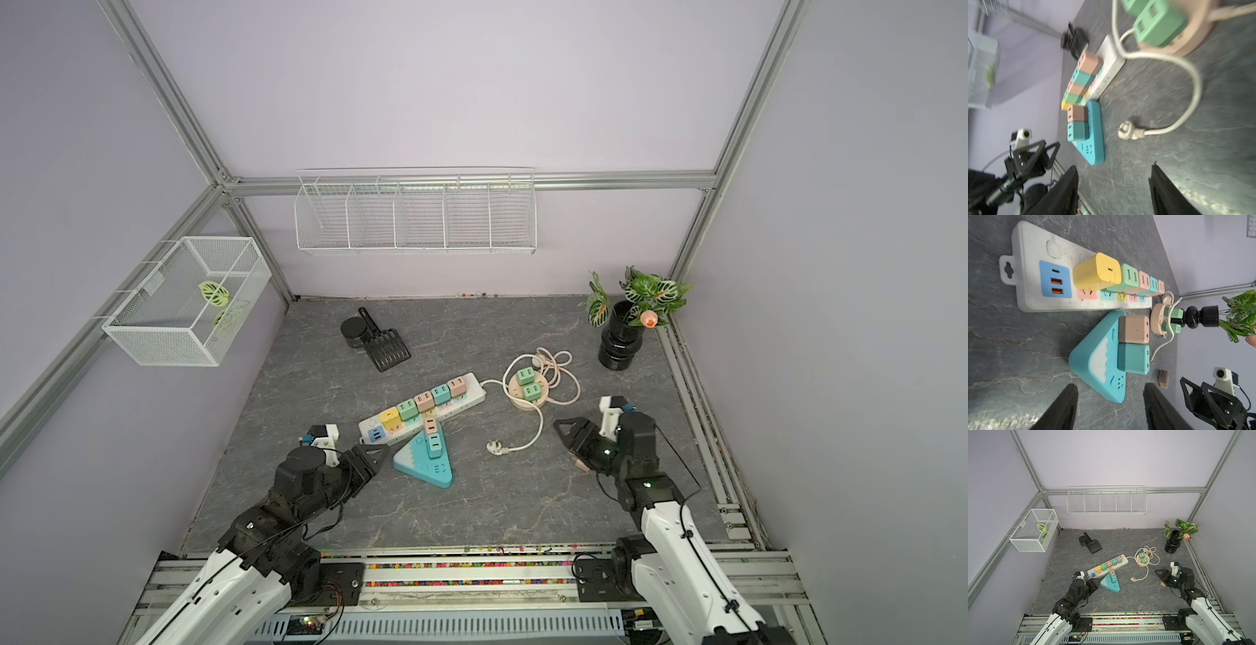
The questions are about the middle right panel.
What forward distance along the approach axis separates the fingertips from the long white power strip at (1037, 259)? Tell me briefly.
69 millimeters in the pointing direction.
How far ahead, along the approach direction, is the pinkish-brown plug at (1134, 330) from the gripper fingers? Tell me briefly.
Something like 98 millimeters.
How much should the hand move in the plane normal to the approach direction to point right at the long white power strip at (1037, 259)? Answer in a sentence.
Adjust 69 millimeters left and 83 millimeters up.
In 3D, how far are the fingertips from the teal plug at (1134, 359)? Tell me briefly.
Close to 96 millimeters.
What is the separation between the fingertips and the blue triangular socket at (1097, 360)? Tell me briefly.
51 millimeters in a straight line.
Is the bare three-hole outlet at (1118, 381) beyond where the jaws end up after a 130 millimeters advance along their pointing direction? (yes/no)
No
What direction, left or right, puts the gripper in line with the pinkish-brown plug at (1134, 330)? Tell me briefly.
right
